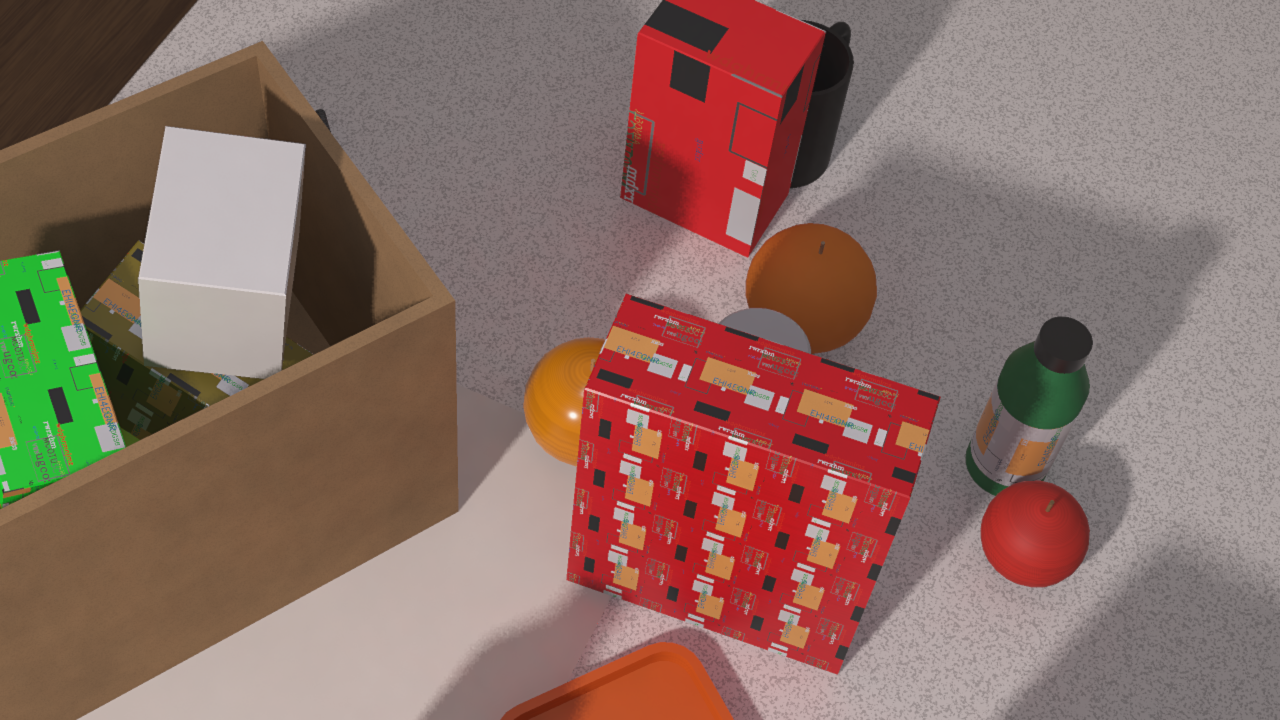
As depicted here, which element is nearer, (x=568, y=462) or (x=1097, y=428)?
(x=568, y=462)

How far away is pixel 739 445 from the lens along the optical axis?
88.9 centimetres

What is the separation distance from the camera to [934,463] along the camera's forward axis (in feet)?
3.72

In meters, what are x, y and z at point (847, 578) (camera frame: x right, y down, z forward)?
(0.108, 0.114, 0.958)

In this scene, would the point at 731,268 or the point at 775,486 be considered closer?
the point at 775,486

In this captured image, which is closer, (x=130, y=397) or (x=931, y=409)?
(x=931, y=409)

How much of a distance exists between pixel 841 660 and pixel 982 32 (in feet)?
1.73

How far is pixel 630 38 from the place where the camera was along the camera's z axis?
1.31 metres

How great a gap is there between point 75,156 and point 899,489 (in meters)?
0.46

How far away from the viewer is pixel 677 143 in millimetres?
1156

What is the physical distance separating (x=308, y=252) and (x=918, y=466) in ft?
1.32

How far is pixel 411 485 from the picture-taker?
1.03 meters

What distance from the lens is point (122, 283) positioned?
0.96 m

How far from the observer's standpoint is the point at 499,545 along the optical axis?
1.08m

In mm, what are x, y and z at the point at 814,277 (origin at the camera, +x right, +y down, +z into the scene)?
(106, -50, 1114)

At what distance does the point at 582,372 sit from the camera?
106.6 cm

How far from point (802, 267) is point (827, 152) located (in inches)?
5.71

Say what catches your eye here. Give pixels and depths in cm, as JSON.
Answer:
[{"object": "bottle", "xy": [1031, 407], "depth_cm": 104.3}]
